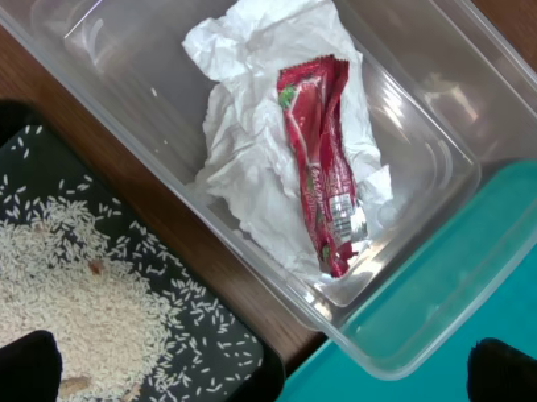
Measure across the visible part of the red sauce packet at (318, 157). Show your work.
Real size ≈ 12.9 cm
Edges: (312, 61), (326, 264)
Size in pixels = √((326 − 312)² + (264 − 61)²) = 203 px
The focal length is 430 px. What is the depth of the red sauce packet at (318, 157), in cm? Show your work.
Distance = focal length × real size / size in pixels = 430 × 12.9 / 203 = 27.3 cm
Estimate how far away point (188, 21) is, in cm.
31.6
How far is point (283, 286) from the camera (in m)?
0.302
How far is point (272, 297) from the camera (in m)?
0.329
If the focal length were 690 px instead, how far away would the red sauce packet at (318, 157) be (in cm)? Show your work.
Distance = focal length × real size / size in pixels = 690 × 12.9 / 203 = 43.8 cm
